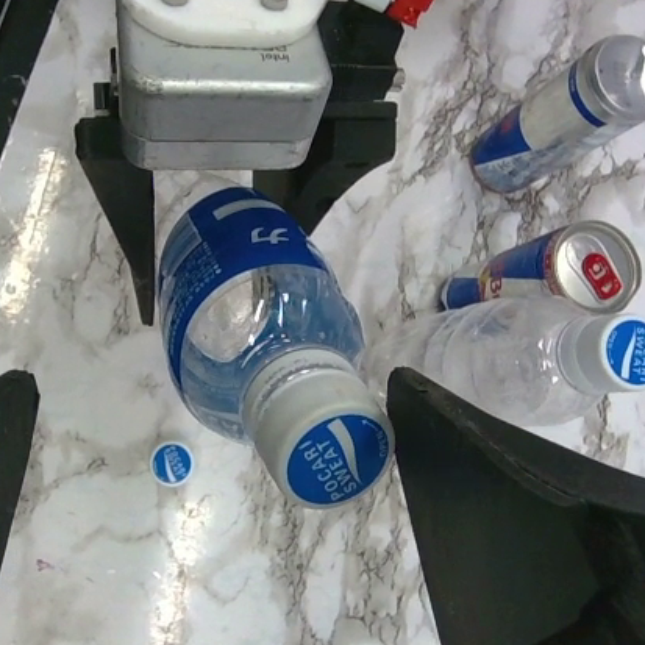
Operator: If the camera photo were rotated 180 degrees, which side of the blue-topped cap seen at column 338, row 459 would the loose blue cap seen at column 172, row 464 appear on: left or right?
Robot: Right.
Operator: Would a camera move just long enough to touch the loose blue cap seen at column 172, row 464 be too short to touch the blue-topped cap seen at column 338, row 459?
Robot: No.
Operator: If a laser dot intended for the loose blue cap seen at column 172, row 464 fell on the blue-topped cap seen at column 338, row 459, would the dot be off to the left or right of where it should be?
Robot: Right.
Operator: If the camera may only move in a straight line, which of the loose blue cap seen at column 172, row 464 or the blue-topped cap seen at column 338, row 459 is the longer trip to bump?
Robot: The loose blue cap.
